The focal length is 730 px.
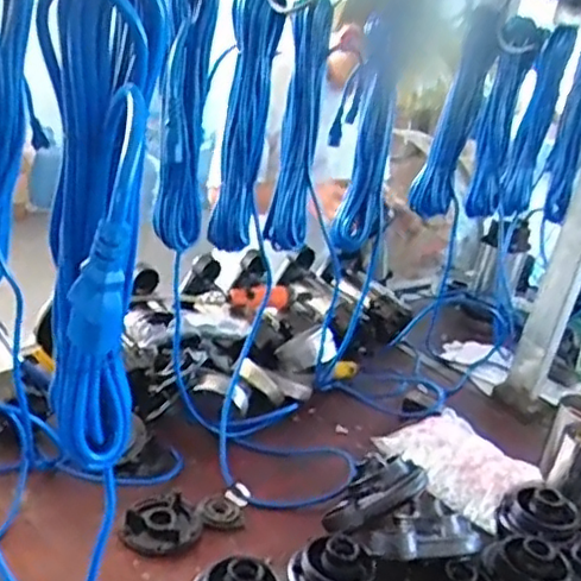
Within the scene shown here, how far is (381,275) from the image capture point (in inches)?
71.52

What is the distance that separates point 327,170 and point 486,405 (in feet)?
2.254

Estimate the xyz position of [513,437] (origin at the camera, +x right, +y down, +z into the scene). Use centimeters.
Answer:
(43.9, 29.0, 144.6)

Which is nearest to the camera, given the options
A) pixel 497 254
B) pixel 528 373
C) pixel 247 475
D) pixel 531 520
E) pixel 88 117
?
pixel 88 117

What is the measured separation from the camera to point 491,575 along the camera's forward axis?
934 mm

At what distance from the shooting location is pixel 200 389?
1147 mm

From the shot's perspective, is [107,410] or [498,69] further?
[498,69]

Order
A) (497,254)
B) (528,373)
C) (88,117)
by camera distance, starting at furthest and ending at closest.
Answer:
(497,254), (528,373), (88,117)

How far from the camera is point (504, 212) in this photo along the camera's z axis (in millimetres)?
1540

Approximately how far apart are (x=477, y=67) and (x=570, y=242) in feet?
1.213

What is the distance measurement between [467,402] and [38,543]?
2.893 ft

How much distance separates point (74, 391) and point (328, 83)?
1.493 m

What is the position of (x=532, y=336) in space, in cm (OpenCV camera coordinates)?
(45.6, 8.7, 138.7)

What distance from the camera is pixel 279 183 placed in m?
1.055

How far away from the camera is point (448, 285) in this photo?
1883mm

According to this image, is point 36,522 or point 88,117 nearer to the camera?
point 88,117

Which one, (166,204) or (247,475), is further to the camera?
(247,475)

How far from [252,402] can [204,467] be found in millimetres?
138

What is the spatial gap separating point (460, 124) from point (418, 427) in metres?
0.533

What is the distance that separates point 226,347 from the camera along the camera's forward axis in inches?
55.94

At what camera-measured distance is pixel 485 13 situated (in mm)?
1167

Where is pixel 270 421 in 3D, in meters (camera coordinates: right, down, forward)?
(-0.033, 0.211, 1.175)

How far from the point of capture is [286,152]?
3.441ft
